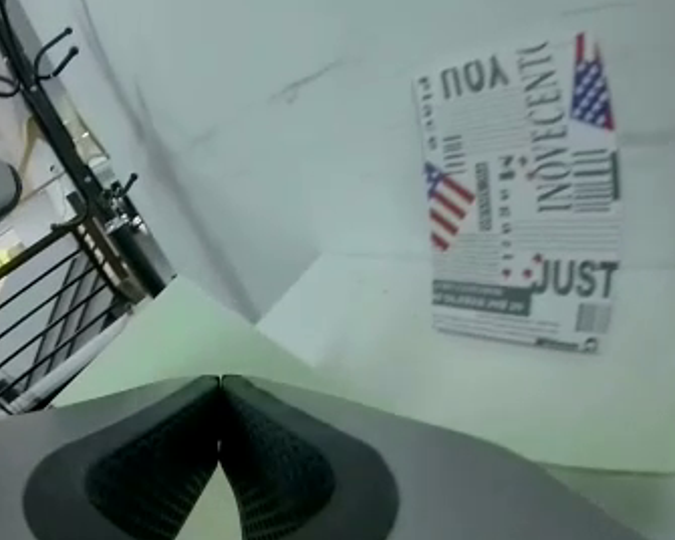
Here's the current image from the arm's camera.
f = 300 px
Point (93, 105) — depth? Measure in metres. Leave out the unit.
0.681

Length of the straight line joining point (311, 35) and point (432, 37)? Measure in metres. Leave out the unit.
0.146

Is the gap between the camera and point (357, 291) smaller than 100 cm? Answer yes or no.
yes

